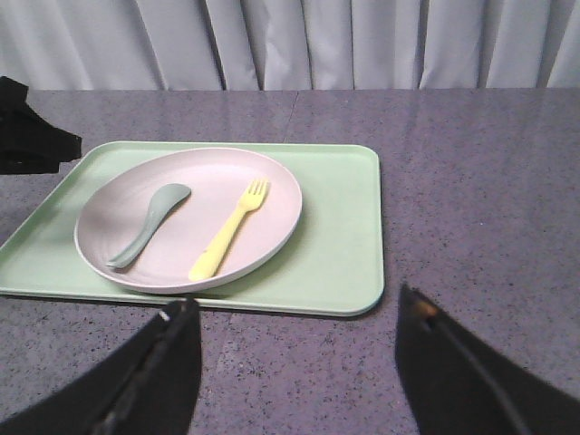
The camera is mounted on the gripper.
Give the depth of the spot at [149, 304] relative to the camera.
39.2 cm from the camera.
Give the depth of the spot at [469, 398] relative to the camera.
7.3 cm from the camera.
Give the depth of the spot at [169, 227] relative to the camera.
46.3 cm from the camera.
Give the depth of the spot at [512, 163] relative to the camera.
52.8 cm from the camera.
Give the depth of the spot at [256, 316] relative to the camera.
37.5 cm from the camera.
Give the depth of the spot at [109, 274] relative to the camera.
39.4 cm from the camera.
